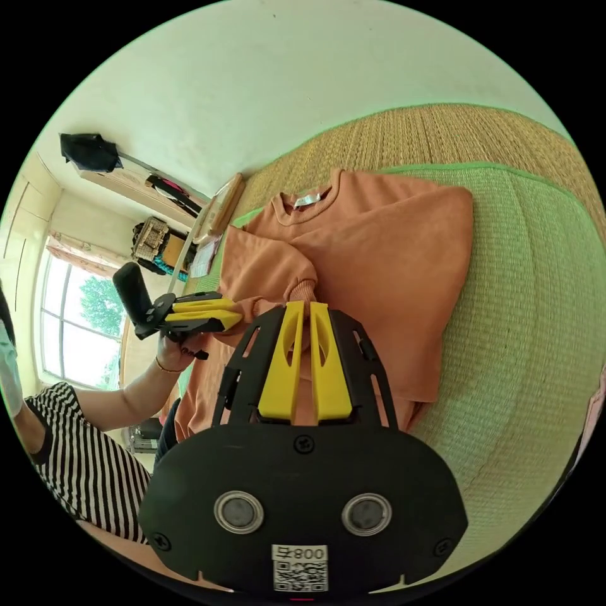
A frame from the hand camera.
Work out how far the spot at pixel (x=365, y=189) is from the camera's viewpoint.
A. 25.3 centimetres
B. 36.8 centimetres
A
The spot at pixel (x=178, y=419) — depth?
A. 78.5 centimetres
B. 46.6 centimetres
B
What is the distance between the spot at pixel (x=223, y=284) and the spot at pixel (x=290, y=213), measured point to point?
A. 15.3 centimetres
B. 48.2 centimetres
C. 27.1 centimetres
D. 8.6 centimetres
C
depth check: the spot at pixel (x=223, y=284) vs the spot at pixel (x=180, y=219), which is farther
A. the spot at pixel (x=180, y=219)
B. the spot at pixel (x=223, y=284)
A
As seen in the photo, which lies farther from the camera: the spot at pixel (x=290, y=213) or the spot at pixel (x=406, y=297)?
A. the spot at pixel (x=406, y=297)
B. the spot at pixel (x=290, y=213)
B
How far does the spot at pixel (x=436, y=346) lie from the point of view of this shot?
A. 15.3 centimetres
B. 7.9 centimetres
A
